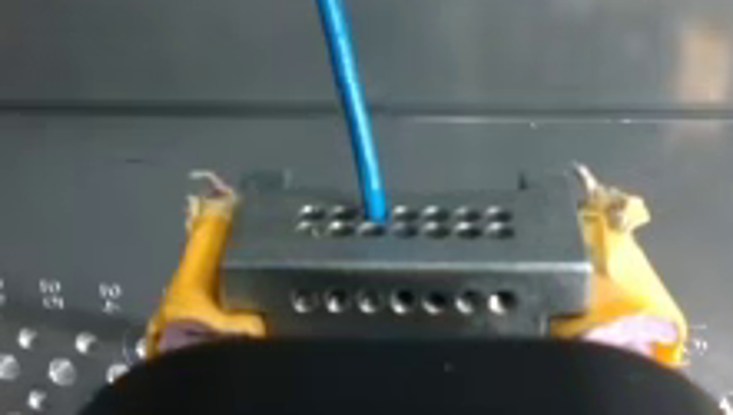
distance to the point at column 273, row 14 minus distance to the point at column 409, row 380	7.4 inches
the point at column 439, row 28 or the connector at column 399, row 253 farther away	the point at column 439, row 28
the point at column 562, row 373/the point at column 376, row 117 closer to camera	the point at column 562, row 373
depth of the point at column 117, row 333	12.5 inches
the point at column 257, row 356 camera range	3.4 inches
